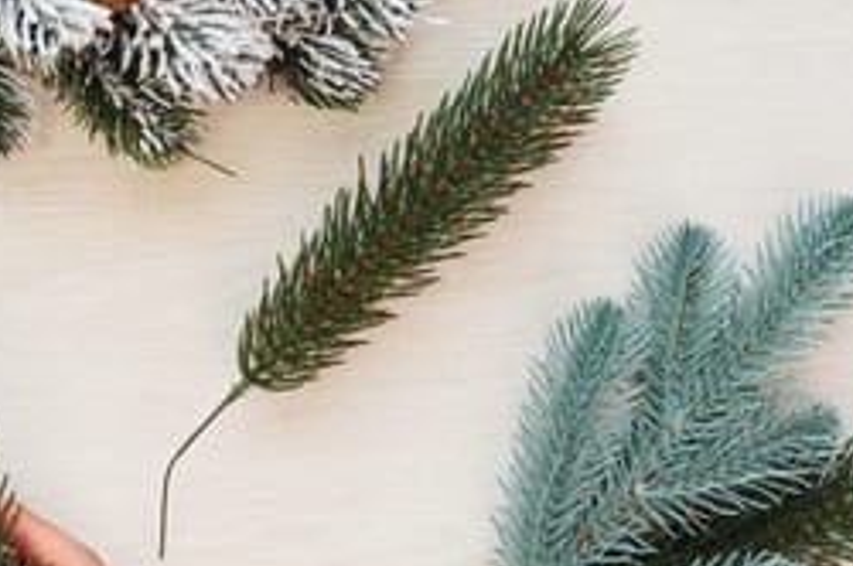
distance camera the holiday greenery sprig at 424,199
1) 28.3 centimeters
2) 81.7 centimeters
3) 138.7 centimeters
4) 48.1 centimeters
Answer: 2)
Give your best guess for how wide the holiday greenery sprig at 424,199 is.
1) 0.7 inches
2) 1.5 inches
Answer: 2)
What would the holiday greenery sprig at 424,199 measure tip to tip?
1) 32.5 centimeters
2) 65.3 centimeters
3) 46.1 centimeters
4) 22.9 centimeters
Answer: 4)
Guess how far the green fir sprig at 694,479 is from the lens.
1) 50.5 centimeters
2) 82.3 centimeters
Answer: 2)
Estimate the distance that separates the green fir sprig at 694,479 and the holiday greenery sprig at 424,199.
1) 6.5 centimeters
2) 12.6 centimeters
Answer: 2)
